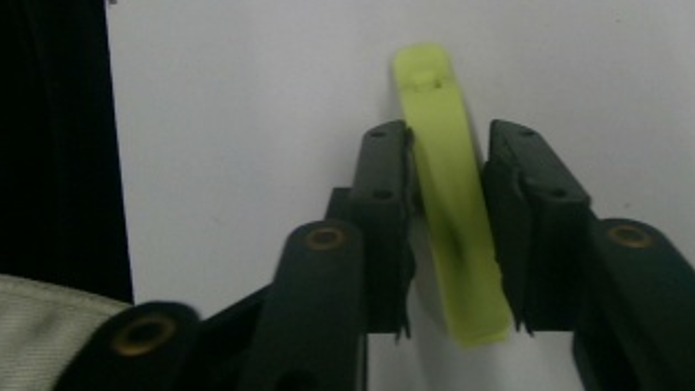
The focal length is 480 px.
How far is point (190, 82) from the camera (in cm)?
11.8
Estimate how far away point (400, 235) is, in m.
0.072
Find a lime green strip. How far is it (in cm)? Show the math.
Pixel: (431, 91)
Edge pixels: (419, 44), (484, 344)
Span in the image = sqrt((484 - 419)^2 + (344 - 44)^2) = 307 px
Physical span ≈ 6.6 cm
Depth = focal length * physical span / span in the image = 480 * 6.6 / 307 = 10.3 cm
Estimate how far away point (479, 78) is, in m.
0.117
